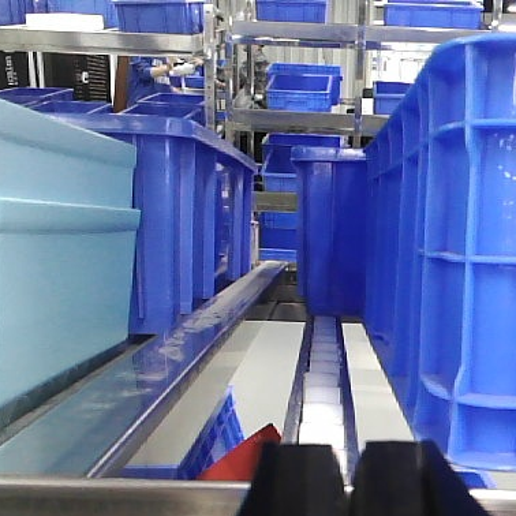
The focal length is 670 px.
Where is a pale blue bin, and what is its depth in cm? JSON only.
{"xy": [10, 261], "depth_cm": 32.5}
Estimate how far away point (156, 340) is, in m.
0.484
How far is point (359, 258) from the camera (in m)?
0.710
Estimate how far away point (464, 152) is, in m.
0.269
